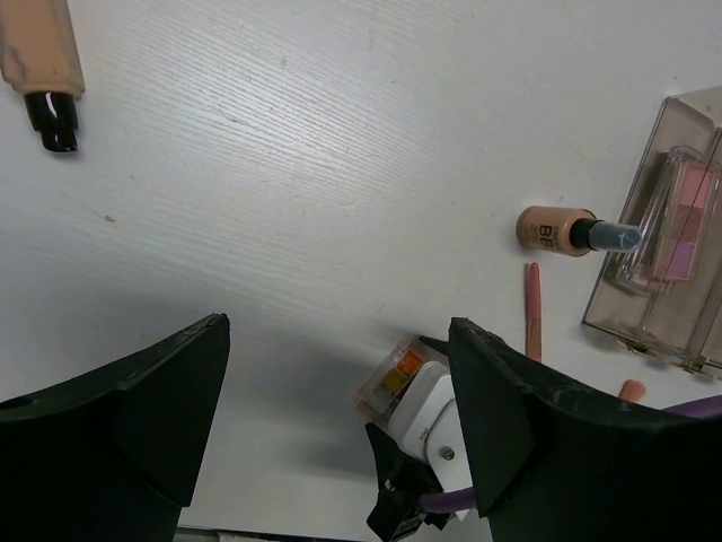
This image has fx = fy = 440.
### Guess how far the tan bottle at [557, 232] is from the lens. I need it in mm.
333 mm

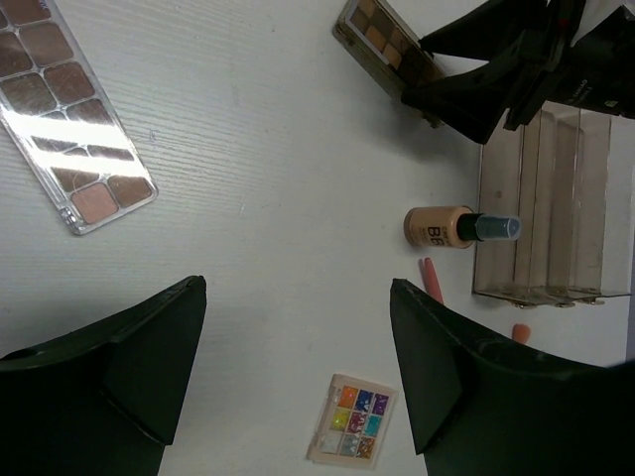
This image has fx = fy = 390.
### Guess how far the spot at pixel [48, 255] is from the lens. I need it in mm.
213 mm

